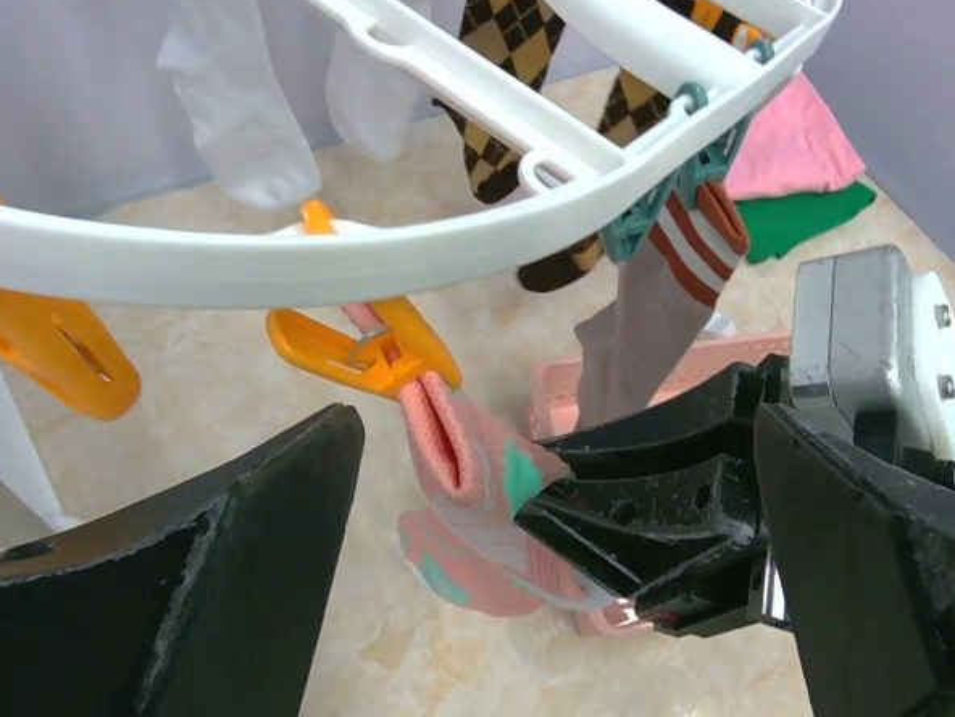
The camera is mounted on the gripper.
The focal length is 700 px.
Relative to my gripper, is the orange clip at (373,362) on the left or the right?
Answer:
left
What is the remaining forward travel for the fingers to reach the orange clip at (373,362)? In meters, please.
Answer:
0.014m
